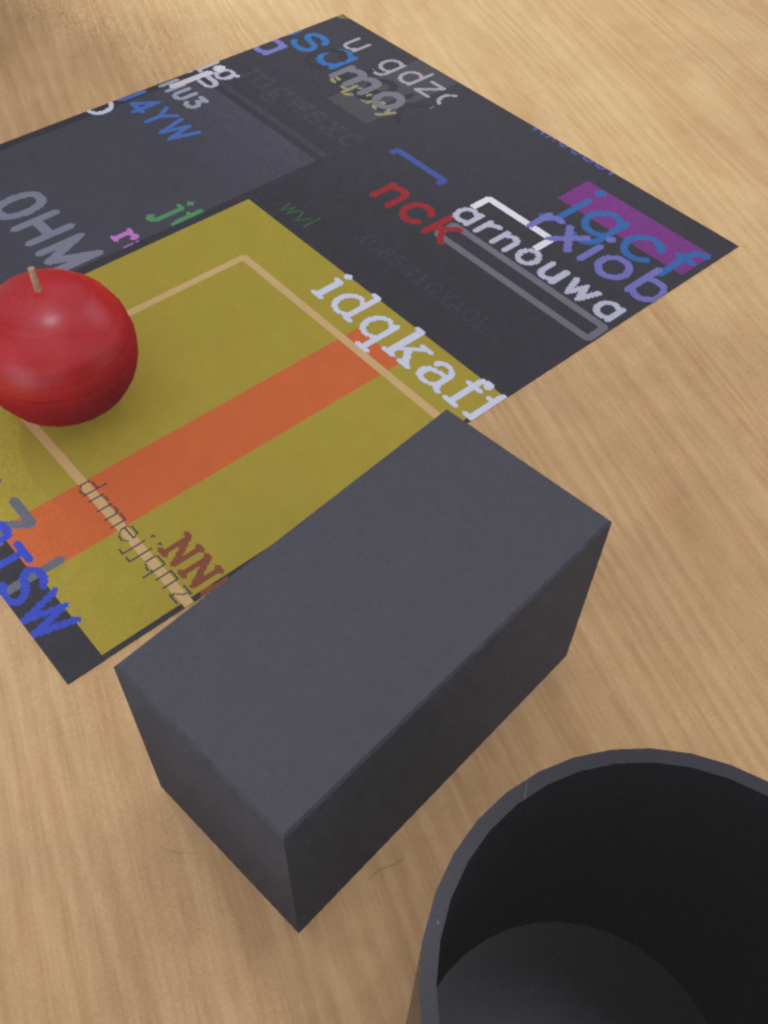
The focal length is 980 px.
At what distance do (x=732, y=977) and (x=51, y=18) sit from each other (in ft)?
2.086

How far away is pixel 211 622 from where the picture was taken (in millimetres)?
254

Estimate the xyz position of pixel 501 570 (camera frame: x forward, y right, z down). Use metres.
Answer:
(0.266, 0.032, 0.016)

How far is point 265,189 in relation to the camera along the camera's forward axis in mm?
504

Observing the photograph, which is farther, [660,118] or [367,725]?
[660,118]

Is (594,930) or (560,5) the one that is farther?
(560,5)

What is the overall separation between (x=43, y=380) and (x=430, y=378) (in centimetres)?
15.8

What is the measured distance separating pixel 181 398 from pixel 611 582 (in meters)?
0.191

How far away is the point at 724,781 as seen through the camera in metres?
0.193

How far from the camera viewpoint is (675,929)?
254 mm

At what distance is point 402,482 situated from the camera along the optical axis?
0.933 feet

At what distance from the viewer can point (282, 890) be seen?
0.258m

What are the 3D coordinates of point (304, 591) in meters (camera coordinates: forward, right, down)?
(0.260, -0.021, 0.021)

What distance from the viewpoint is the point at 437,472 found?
28.7cm

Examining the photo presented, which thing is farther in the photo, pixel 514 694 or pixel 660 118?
pixel 660 118

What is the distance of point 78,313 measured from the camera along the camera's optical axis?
0.362m

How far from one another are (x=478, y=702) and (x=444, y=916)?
111 millimetres

